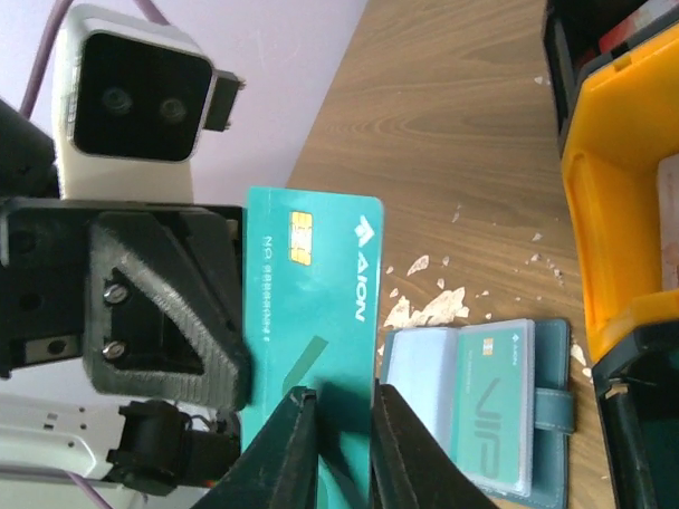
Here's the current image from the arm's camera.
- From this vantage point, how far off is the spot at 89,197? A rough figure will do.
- 0.16 m
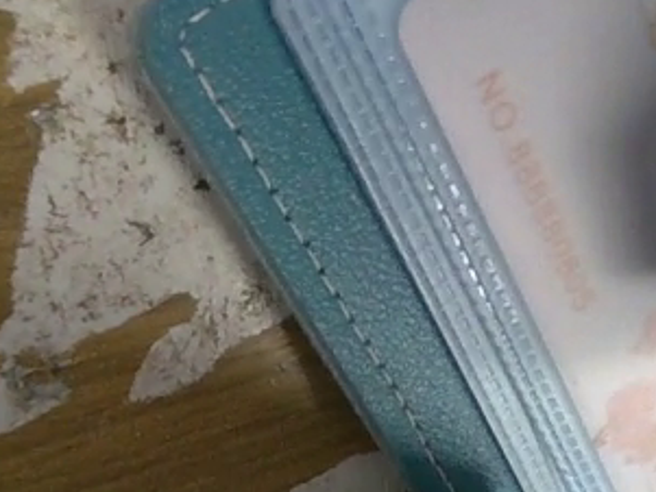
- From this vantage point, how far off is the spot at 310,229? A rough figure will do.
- 0.08 m
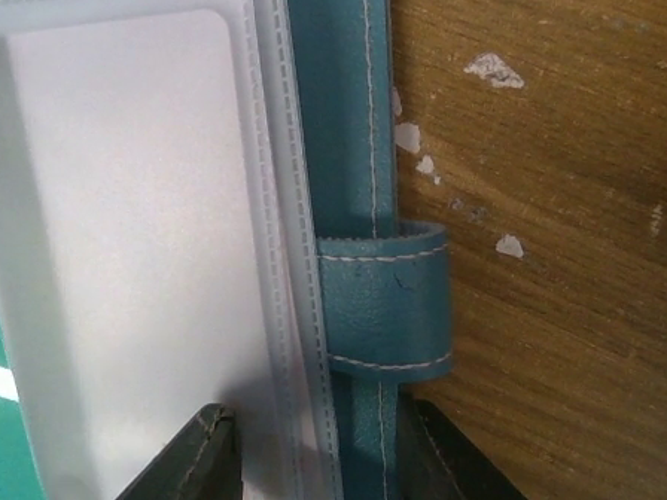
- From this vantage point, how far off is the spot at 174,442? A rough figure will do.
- 0.08 m
